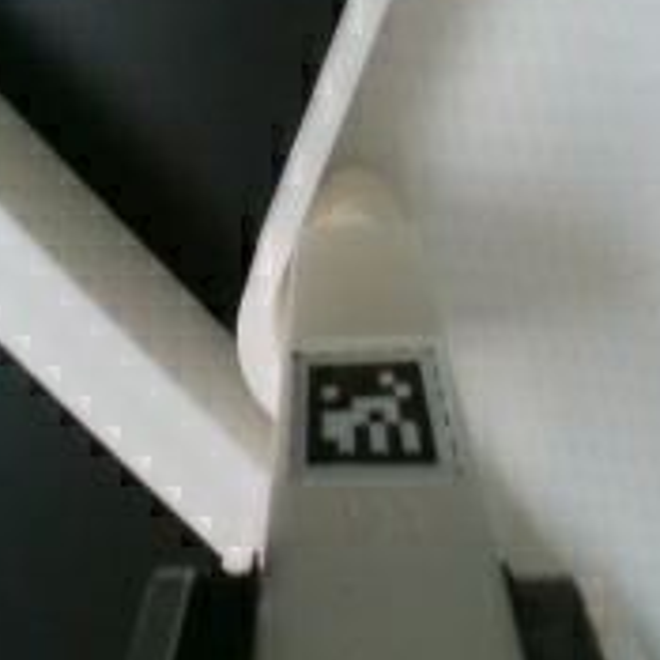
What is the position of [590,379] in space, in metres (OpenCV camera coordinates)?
(0.080, 0.008, 0.182)

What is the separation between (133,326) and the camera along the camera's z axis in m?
0.165

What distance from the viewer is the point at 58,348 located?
0.163 meters

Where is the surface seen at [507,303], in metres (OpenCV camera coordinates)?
(0.053, -0.004, 0.178)

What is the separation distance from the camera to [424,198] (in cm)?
17.2

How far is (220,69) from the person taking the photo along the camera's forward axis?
16.8cm

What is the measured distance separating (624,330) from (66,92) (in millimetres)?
169

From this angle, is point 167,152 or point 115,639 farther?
point 115,639

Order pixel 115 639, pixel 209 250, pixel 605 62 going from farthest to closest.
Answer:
pixel 115 639, pixel 209 250, pixel 605 62

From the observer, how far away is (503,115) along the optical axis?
6.52 inches

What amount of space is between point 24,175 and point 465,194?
12.4cm

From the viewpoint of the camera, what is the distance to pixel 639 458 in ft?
0.616

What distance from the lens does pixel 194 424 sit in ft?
0.546

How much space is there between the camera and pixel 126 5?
6.52 inches

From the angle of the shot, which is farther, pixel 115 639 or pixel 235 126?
pixel 115 639

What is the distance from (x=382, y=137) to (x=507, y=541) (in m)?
0.086

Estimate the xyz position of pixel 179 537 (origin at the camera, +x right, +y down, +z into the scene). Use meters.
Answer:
(-0.051, 0.040, 0.204)

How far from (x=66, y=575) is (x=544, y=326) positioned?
0.546 ft

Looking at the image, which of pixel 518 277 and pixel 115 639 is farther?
pixel 115 639

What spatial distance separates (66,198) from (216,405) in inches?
2.16

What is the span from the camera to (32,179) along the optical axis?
16.7 centimetres

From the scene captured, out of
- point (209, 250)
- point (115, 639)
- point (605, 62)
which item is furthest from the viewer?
point (115, 639)
